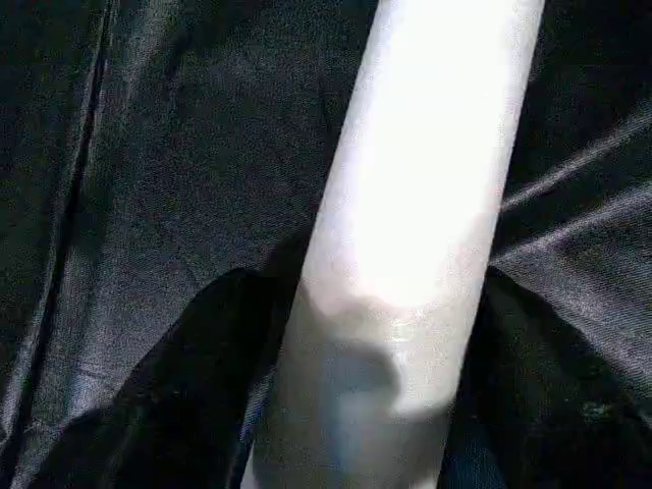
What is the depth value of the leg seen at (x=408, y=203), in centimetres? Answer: Roughly 8.1 cm.
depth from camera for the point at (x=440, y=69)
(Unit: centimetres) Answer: Roughly 8.2 cm.
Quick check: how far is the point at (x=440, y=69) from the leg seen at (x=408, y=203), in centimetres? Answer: Roughly 2.9 cm.
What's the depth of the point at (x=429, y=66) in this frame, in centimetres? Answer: Roughly 8.3 cm.
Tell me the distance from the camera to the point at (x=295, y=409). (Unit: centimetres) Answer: Roughly 8.1 cm.
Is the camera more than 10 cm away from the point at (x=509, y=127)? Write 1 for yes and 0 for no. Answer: 0
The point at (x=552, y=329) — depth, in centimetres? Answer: Roughly 7.5 cm.
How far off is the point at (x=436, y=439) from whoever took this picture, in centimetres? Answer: Roughly 8.0 cm.
